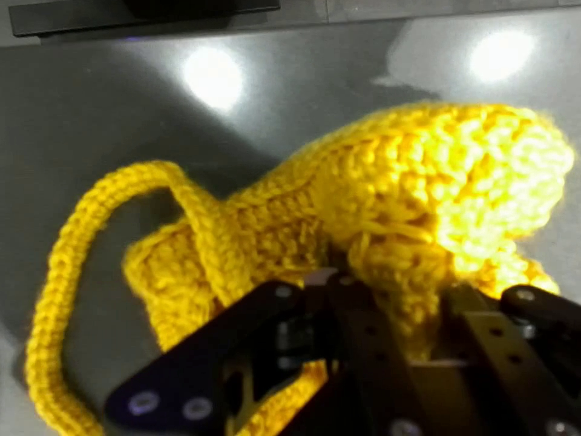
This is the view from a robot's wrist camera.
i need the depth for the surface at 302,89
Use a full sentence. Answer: The camera sees the surface at 302,89 at a depth of 186 mm.
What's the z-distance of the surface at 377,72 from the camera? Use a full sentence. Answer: From where the picture was taken, the surface at 377,72 is about 188 mm away.
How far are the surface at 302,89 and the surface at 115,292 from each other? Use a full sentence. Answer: The distance separating the surface at 302,89 and the surface at 115,292 is roughly 115 mm.
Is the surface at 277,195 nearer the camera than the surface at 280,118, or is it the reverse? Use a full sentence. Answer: In this photo, of the surface at 277,195 and the surface at 280,118, the one closer to the camera is the surface at 277,195.
